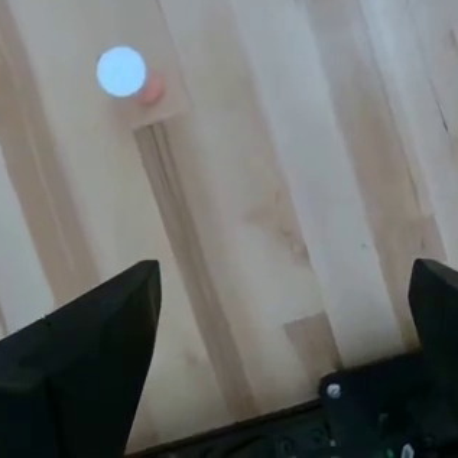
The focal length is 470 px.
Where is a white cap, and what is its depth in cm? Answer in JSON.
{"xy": [120, 65], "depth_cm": 24.8}
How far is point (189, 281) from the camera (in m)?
0.32
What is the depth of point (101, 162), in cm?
31.6
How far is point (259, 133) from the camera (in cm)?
31.2
